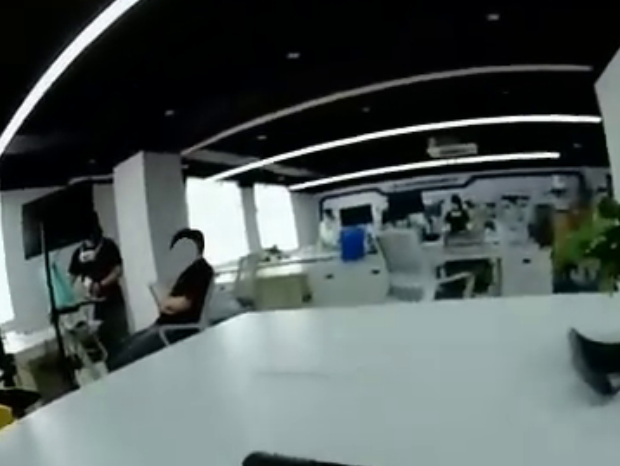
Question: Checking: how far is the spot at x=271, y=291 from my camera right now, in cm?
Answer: I'd say 327.1 cm.

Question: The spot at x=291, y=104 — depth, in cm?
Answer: 369.5 cm or so.

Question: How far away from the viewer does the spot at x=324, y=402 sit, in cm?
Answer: 50.8 cm or so.

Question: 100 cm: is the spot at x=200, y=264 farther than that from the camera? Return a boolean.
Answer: true

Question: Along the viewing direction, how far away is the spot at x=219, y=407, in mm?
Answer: It's about 541 mm away.

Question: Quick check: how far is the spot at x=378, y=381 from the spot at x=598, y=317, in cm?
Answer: Roughly 57.8 cm in a straight line.

